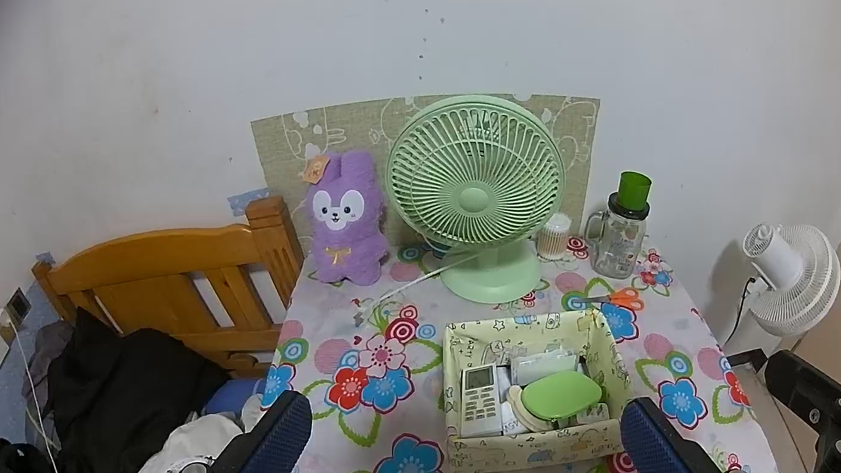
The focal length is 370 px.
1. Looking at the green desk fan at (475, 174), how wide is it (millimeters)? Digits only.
213
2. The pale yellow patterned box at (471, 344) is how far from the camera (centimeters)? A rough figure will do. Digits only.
45
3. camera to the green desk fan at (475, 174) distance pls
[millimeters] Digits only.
396
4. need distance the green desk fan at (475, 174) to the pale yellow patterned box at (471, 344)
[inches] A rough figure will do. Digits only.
8
